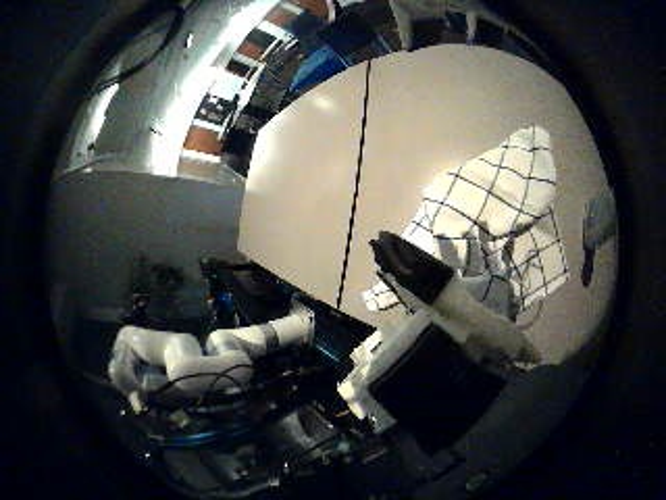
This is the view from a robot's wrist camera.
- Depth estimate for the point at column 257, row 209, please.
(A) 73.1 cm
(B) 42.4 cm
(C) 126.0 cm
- (A) 73.1 cm
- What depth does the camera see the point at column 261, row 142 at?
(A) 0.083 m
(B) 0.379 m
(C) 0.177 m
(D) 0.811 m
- (D) 0.811 m
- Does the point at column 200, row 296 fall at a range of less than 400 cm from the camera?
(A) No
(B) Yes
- (B) Yes
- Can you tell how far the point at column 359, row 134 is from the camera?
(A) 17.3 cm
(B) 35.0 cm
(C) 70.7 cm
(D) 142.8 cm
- (B) 35.0 cm
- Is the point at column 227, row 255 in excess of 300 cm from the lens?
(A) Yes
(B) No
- (B) No
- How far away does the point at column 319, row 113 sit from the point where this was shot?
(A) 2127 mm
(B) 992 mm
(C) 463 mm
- (C) 463 mm
